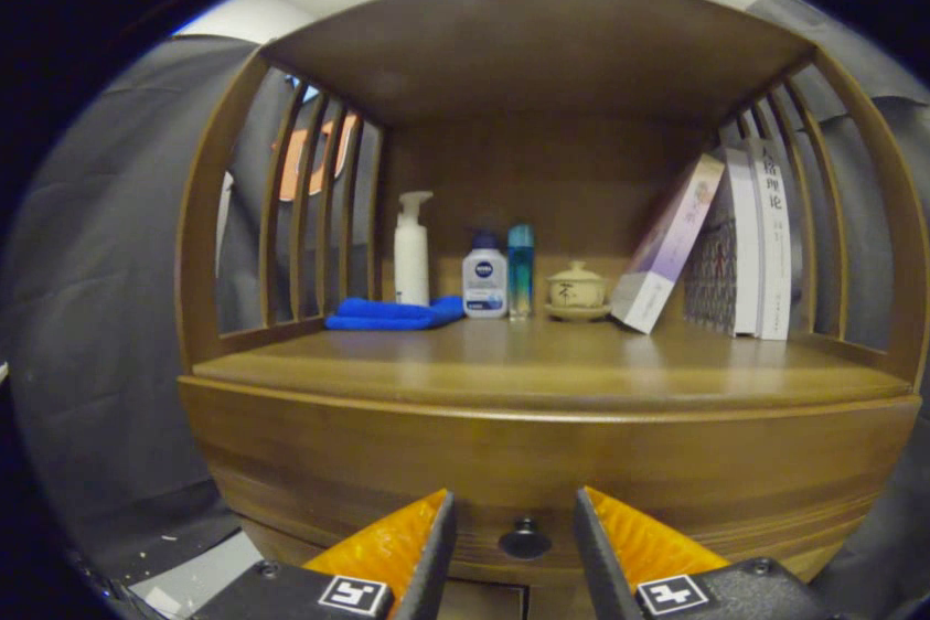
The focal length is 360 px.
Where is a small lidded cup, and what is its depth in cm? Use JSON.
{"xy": [576, 286], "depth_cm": 41.0}
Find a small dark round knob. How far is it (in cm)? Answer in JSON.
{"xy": [526, 538], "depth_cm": 14.6}
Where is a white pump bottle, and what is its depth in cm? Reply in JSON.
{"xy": [412, 250], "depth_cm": 43.2}
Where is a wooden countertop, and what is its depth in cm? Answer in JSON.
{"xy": [552, 366], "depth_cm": 21.0}
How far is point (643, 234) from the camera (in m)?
0.453
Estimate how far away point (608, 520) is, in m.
0.117
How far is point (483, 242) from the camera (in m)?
0.452
